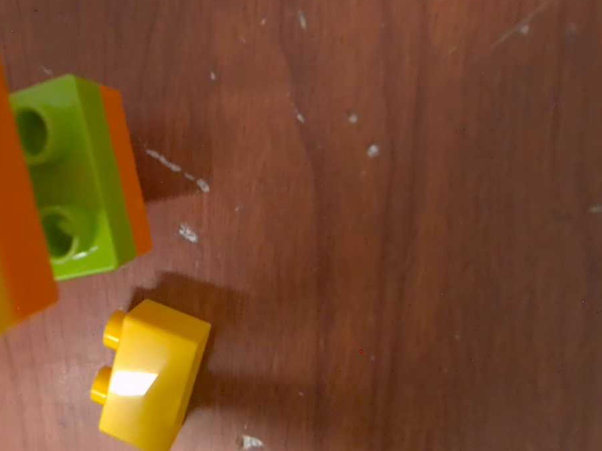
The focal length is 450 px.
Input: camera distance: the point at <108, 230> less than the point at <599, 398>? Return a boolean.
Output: true
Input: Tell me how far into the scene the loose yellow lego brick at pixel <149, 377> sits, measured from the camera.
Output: It's about 9.6 cm away.
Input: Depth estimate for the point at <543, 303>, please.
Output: 10.8 cm, roughly.
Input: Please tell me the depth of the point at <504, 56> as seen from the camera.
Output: Roughly 10.3 cm.
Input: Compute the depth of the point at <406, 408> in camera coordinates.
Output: The point at <406, 408> sits about 11.1 cm away.
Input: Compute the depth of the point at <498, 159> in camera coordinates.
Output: The camera is 10.5 cm from the point at <498, 159>.
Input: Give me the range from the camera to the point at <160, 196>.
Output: That's 10.7 cm.
